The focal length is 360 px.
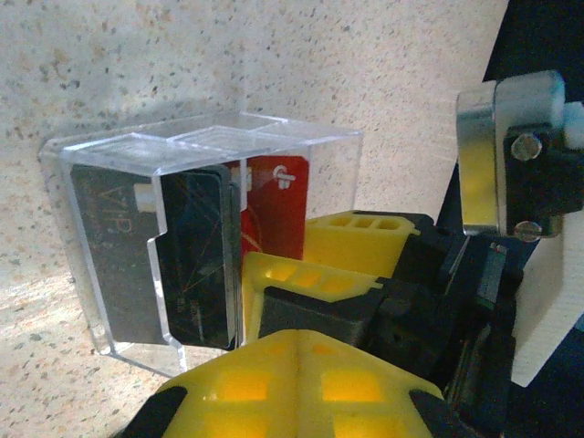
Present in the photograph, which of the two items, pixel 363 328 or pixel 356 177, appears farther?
pixel 356 177

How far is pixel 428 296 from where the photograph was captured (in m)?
0.11

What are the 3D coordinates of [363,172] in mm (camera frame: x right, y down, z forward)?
(66, -43, 327)

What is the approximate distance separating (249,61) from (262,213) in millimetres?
84

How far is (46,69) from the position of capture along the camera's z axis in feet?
0.39

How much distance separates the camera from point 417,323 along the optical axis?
0.10 metres

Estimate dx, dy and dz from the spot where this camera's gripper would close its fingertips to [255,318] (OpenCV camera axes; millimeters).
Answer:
(-14, 2, 34)

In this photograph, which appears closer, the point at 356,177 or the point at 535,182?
the point at 535,182

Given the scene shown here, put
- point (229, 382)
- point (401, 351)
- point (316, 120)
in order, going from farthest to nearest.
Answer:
point (316, 120) → point (401, 351) → point (229, 382)

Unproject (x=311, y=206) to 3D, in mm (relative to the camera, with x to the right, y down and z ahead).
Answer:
(15, -9, 272)

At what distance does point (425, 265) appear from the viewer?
0.15m

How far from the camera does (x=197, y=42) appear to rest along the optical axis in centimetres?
15.7

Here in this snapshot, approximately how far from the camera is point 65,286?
14.8cm

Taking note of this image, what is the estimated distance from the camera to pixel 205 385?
0.06 metres

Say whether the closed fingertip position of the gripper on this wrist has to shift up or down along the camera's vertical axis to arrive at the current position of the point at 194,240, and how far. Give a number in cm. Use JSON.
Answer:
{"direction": "up", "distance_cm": 2.6}

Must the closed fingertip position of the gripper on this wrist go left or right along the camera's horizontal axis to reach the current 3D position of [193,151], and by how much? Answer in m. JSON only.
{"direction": "left", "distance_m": 0.037}

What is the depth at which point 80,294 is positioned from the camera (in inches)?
6.08

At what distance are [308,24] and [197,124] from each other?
3.91 inches

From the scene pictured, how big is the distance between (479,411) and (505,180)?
0.06m

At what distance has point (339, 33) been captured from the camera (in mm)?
233

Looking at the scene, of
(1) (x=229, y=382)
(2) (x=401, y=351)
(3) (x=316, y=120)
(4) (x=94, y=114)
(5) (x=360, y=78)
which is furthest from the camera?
(5) (x=360, y=78)

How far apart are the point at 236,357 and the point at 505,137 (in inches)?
3.08

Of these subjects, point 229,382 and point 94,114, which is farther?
point 94,114

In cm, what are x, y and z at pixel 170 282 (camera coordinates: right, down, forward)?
(-5.1, 2.7, 14.9)

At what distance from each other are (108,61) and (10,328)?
0.360 ft

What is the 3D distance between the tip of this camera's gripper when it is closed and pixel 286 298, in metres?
0.02

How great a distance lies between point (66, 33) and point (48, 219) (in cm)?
6.7
